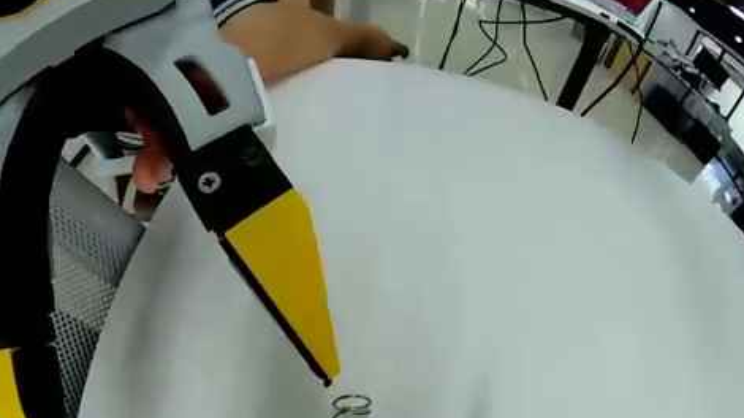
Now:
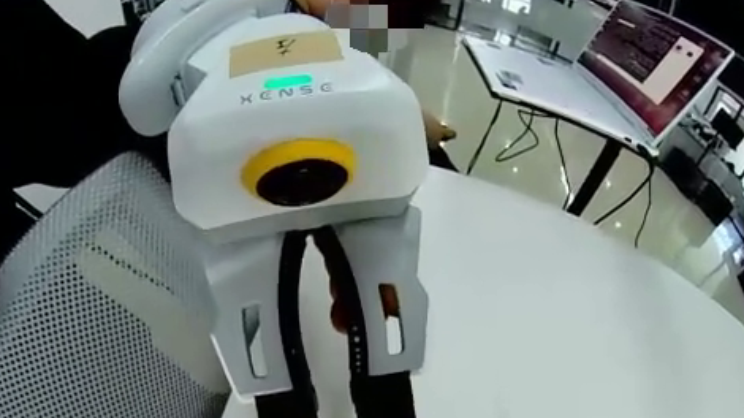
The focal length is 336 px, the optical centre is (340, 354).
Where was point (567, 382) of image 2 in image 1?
[581, 288]
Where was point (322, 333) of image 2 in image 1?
[208, 245]
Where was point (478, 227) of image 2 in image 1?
[432, 109]
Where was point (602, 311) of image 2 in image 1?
[609, 204]
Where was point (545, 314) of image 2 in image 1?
[535, 200]
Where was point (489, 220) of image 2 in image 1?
[447, 103]
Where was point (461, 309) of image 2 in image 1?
[411, 193]
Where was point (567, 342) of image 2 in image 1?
[572, 236]
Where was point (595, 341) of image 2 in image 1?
[609, 238]
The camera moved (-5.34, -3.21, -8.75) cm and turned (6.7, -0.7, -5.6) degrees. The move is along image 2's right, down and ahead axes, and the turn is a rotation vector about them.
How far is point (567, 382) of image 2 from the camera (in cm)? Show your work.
Match in image 1: (581, 288)
Lens distortion: too large to triangulate
Estimated depth ≈ 25.4 cm
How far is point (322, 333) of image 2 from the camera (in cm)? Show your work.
Match in image 1: (208, 245)
Lens distortion: too large to triangulate
Estimated depth ≈ 27.1 cm
